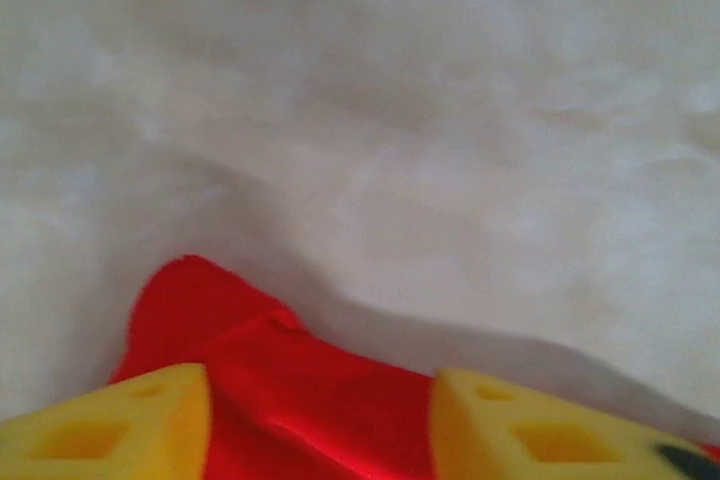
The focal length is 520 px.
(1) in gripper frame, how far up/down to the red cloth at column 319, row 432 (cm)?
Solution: down: 2.6
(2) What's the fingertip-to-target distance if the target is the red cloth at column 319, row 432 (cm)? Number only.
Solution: 2.9
